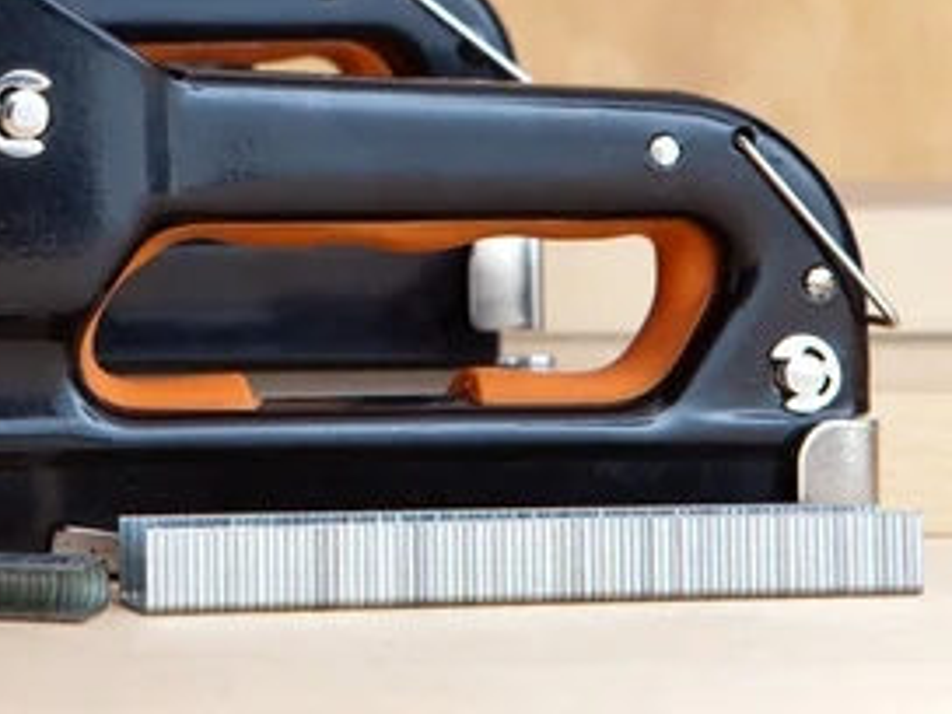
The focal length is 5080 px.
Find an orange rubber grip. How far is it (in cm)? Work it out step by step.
Location: (421, 239)
Edges: (78, 337), (708, 302)
Span in pixels = √((708 − 78)² + (337 − 302)²) = 631 px
Actual span ≈ 8.1 cm
Distance = focal length × actual span / span in pixels = 5080 × 8.1 / 631 = 65.2 cm
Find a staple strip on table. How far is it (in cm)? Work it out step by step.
Location: (523, 554)
Edges: (124, 561), (922, 547)
Span in pixels = √((922 − 124)² + (561 − 547)²) = 798 px
Actual span ≈ 9.7 cm
Distance = focal length × actual span / span in pixels = 5080 × 9.7 / 798 = 61.7 cm
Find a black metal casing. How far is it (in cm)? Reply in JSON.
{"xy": [152, 159], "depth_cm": 63.8}
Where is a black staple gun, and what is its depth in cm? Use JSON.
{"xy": [64, 166], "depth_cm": 63.7}
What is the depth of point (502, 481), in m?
0.646
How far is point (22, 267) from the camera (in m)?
0.637
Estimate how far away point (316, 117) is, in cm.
64.3
